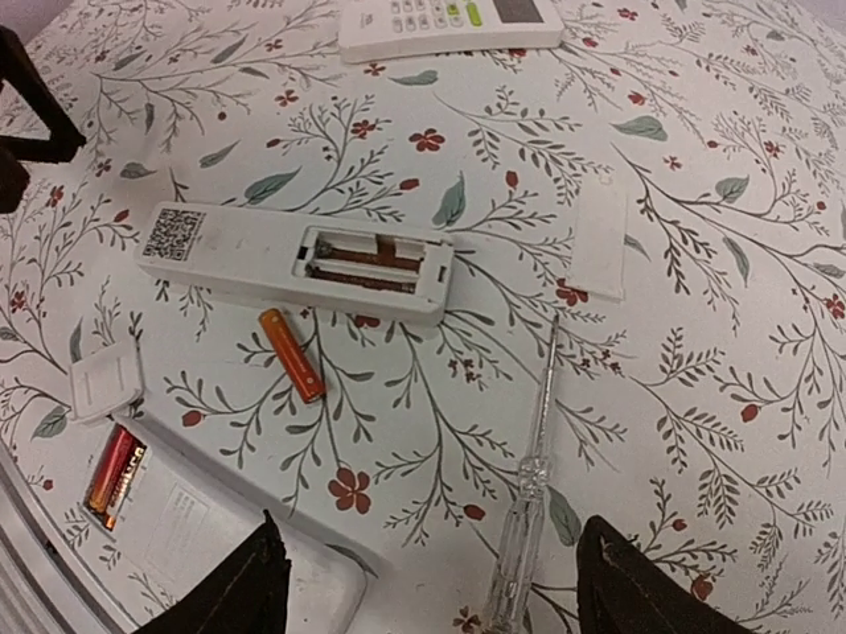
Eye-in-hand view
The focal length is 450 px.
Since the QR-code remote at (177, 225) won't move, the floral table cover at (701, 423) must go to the left in the image to meet it.
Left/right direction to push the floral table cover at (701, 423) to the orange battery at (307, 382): left.
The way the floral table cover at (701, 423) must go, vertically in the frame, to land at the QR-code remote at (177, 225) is up.
